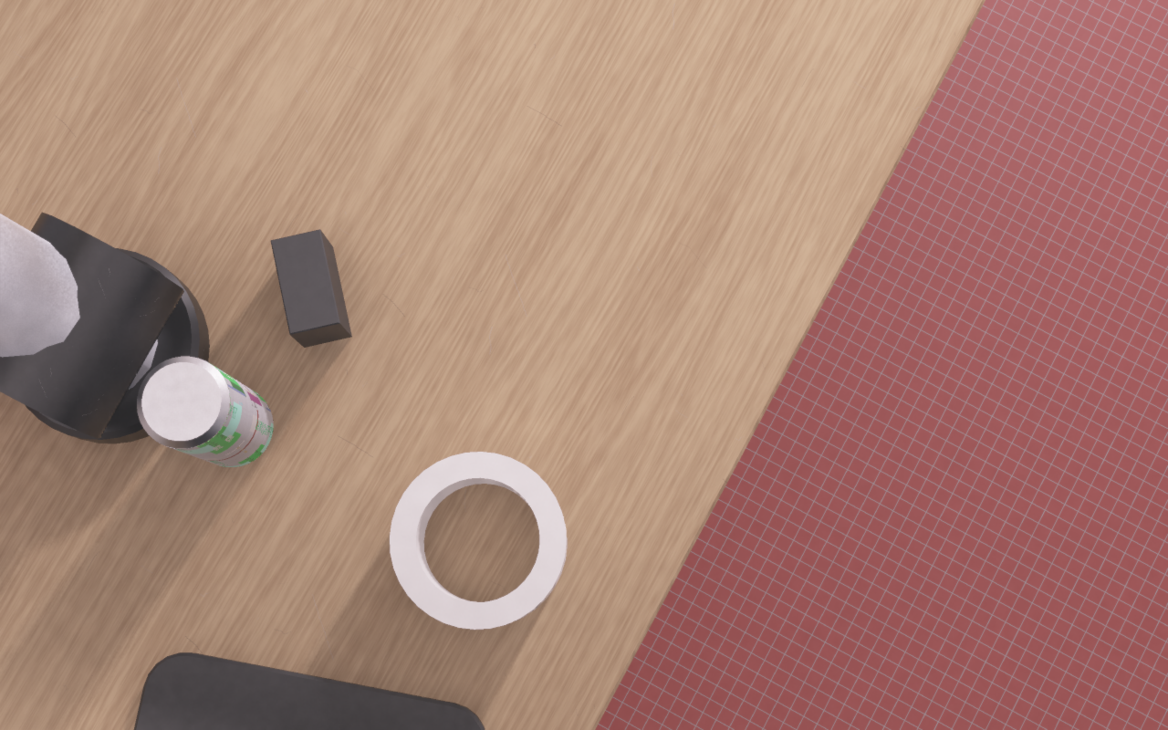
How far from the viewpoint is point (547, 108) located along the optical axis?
1.056 metres

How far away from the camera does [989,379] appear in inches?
67.04

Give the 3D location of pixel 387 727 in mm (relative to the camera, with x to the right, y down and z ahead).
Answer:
(-123, 227, 987)

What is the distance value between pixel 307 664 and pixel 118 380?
22.0cm

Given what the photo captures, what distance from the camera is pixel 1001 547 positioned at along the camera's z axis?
5.498ft

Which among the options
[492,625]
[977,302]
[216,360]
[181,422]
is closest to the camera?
[181,422]

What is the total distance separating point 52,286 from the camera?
881 mm

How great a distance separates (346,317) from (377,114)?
0.141 meters

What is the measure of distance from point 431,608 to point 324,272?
0.219 meters

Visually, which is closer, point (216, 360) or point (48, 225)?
point (48, 225)

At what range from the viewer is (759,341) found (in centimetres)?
103.2

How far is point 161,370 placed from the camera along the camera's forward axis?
35.23 inches

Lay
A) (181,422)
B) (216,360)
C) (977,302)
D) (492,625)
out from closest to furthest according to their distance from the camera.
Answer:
(181,422), (492,625), (216,360), (977,302)

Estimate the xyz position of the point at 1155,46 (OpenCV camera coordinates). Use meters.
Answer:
(0.637, -0.355, 1.758)

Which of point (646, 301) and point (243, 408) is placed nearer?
point (243, 408)

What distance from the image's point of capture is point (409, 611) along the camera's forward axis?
100.7cm

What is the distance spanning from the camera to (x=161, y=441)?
2.925ft

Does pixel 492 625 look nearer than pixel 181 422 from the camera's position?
No

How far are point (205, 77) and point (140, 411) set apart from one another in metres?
0.276

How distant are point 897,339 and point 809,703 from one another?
1.313 feet

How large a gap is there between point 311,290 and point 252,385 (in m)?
0.088

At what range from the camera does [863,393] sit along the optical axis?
170.1cm

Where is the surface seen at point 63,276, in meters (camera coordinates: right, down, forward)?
(-0.294, -0.050, 0.890)
